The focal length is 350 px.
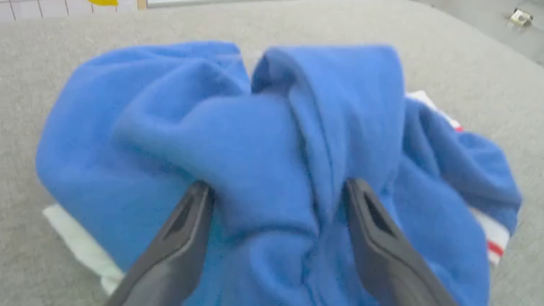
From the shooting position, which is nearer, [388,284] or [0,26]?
[388,284]

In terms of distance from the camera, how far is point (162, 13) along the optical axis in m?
0.308

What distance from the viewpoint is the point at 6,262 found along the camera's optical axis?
125 mm

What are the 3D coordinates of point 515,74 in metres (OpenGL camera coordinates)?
(0.267, 0.087, -0.392)

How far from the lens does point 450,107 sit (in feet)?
0.993

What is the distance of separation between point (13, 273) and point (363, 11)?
44.6cm

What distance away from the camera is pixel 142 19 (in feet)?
0.960

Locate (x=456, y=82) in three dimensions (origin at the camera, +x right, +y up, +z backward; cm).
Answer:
(17.6, 6.7, -34.4)

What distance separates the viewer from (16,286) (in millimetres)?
120

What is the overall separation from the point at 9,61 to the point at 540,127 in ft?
1.339

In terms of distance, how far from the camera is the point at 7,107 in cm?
18.1

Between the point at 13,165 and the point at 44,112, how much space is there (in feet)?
0.129

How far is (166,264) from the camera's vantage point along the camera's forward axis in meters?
0.079

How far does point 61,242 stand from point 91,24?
0.196 metres

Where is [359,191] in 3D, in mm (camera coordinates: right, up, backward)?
(26, -11, -104)

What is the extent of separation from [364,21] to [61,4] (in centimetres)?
59.9

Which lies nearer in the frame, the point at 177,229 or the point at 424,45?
the point at 177,229

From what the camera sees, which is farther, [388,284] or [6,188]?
[6,188]

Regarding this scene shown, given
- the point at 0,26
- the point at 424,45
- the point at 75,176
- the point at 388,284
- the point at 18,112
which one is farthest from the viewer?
the point at 424,45

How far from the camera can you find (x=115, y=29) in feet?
0.881

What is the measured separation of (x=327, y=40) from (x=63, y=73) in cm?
23.4

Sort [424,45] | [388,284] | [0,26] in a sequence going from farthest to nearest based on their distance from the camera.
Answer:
[424,45], [0,26], [388,284]

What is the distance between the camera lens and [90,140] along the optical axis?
0.138 metres
